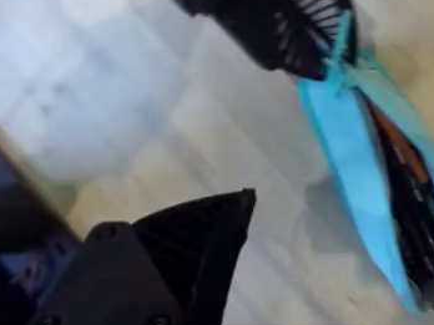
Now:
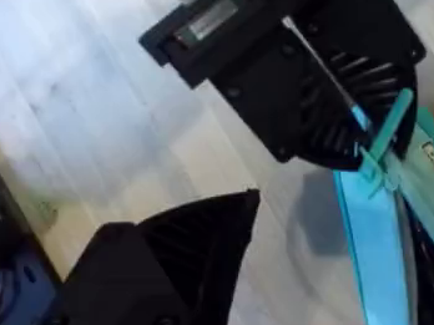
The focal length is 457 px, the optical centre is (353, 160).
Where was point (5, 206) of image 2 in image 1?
[29, 194]
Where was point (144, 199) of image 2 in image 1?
[156, 169]
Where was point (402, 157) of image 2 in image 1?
[353, 64]
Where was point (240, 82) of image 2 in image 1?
[234, 15]
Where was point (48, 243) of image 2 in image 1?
[72, 220]
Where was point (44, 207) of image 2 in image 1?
[64, 190]
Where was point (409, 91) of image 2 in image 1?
[347, 12]
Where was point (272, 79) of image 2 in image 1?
[256, 9]
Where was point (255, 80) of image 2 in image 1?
[245, 10]
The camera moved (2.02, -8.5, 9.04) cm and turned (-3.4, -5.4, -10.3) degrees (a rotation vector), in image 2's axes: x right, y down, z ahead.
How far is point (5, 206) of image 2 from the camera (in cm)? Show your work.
Same point in image 1: (29, 194)
Lens distortion: small
Without the rotation = (29, 194) rotated by (3.4, 5.4, 10.3) degrees = (91, 114)
Shift in y = 114 - 206 = -92 px
Pixels from centre = 114 - 160 = -46 px
Depth = (focal length * move down - pixels from centre * move ahead) / shift = (457 * (-8.5) - (-46) * 9.04) / (-92) = (-3884.5 - (-415.84)) / (-92) = -3468.66 / (-92) = 37.7 cm
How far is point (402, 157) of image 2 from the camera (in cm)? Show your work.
Same point in image 1: (353, 64)
Lens distortion: small
Without the rotation = (353, 64) rotated by (3.4, 5.4, 10.3) degrees = (416, 40)
Shift in y = 40 - 157 = -117 px
Pixels from centre = 40 - 160 = -120 px
Depth = (focal length * move down - pixels from centre * move ahead) / shift = (457 * (-8.5) - (-120) * 9.04) / (-117) = (-3884.5 - (-1084.8)) / (-117) = -2799.7 / (-117) = 23.9 cm
